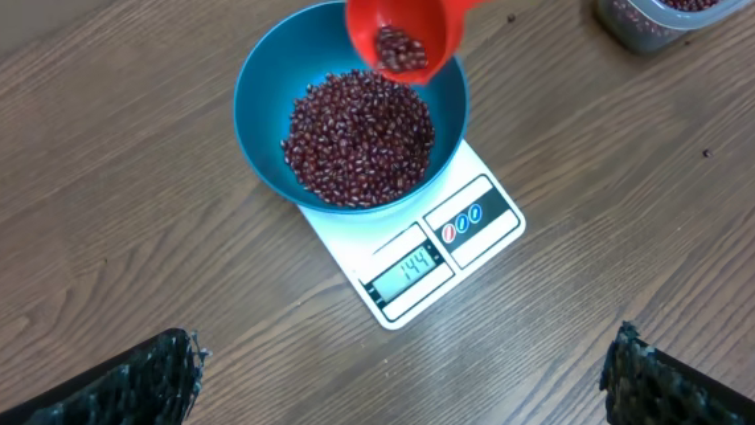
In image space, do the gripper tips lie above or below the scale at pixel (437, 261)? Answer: In the picture, the gripper tips are below the scale at pixel (437, 261).
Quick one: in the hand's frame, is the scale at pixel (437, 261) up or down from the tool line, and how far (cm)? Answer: The up/down move of the end effector in its own frame that lines it up with the scale at pixel (437, 261) is 13.0 cm down.
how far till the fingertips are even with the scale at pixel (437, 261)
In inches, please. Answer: The fingertips would come level with the scale at pixel (437, 261) after a forward move of 9.1 in.
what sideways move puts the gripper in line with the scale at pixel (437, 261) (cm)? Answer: The lateral shift required before the jaws line up with the scale at pixel (437, 261) is 2.7 cm to the right.
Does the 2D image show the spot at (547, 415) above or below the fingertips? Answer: In the 2D image, the spot at (547, 415) is below the fingertips.
